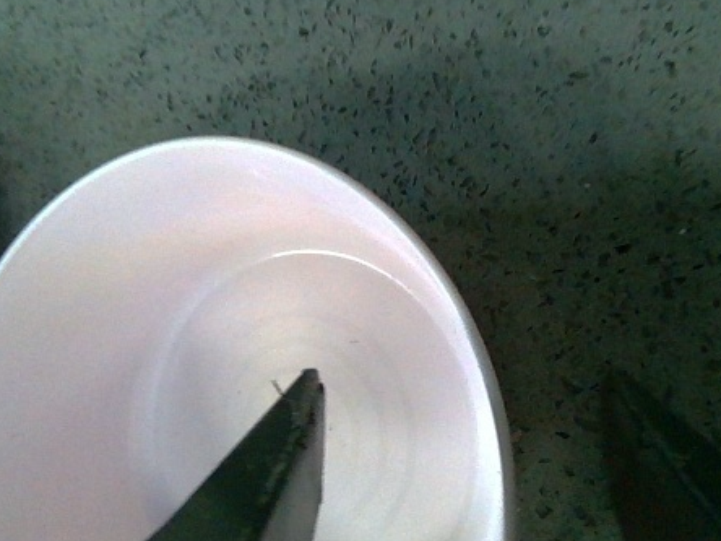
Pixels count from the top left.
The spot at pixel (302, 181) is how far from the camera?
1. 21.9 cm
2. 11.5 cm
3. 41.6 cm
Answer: 2
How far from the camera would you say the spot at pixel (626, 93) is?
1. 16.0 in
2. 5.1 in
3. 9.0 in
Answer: 2
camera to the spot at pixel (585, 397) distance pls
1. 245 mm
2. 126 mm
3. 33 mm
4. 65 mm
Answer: 2
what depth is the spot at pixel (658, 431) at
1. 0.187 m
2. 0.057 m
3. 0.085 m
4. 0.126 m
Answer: 3
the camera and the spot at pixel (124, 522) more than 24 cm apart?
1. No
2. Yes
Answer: 1
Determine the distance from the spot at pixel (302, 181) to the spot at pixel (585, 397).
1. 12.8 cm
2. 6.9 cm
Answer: 2
